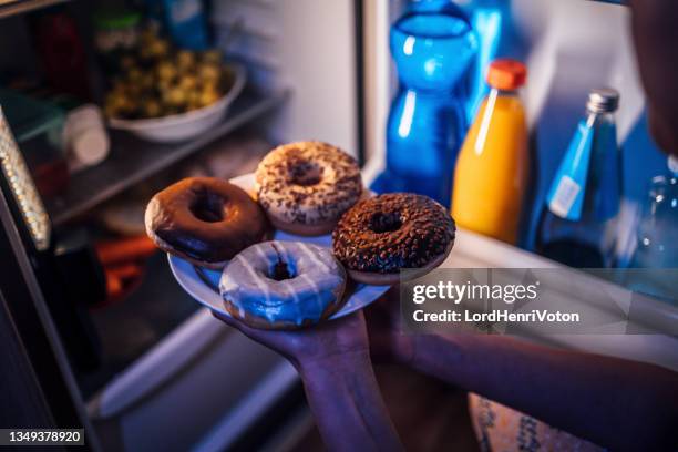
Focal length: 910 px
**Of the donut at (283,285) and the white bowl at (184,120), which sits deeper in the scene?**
the white bowl

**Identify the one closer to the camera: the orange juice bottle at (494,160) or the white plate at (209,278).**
the white plate

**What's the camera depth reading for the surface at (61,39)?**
40.5 inches

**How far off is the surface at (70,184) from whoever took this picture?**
39.2 inches

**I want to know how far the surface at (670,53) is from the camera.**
23.3 inches

